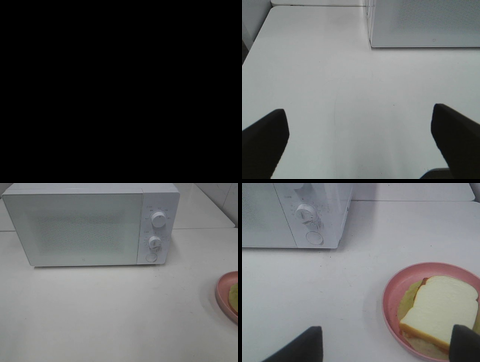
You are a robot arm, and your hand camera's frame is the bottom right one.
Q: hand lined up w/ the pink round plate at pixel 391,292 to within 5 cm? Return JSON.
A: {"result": false}
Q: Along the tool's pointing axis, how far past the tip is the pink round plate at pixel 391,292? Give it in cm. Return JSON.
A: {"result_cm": 29.9}
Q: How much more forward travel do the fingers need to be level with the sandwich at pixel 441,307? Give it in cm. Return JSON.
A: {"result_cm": 22.8}
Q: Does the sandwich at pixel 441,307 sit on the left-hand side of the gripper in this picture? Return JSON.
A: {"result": false}
